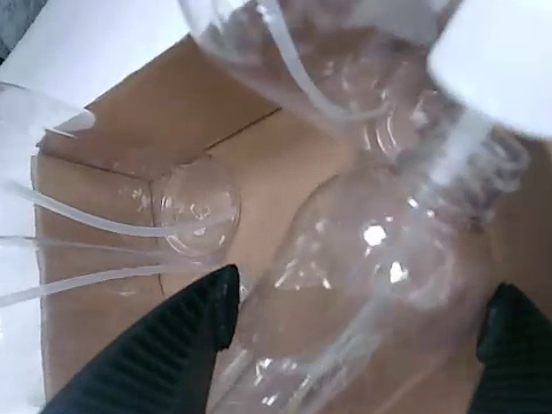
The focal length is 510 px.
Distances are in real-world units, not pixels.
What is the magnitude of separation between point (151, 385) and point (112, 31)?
211mm

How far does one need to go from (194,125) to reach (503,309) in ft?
0.417

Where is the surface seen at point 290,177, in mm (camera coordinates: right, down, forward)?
(5, -10, 185)

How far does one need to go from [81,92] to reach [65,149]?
0.301 feet

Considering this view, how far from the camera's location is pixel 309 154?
182 millimetres

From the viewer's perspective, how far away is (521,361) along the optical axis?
9.6 cm

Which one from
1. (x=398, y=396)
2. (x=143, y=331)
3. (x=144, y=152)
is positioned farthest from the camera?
(x=144, y=152)

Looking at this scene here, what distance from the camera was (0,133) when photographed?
0.146m

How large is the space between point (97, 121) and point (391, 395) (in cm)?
13.2

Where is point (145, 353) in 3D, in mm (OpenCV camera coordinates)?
(-26, 29, 101)

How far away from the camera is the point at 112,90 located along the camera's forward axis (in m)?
0.174

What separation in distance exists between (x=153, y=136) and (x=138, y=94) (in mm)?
25

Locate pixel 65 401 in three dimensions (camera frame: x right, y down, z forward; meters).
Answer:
(-0.036, 0.033, 0.086)

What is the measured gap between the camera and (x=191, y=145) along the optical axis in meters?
0.208

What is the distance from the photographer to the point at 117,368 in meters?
0.096

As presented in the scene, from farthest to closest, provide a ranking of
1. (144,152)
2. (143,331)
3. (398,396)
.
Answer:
1. (144,152)
2. (398,396)
3. (143,331)

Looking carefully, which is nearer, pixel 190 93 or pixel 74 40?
pixel 190 93

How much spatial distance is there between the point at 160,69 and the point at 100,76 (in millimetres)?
107

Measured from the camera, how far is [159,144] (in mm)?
203

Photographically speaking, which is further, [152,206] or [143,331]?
[152,206]

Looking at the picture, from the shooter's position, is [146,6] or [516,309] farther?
[146,6]

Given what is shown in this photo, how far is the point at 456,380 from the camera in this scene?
140 millimetres

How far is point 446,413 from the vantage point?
140 mm
